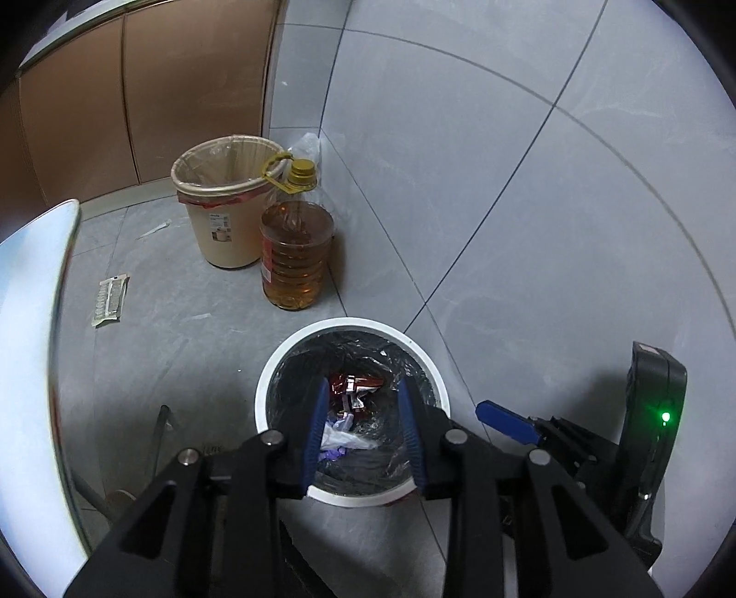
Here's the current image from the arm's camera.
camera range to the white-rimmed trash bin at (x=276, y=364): 32 centimeters
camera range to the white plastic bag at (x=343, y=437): 44 centimeters
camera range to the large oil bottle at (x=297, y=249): 51 centimeters
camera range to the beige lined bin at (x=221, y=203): 48 centimeters
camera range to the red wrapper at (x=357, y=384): 45 centimeters
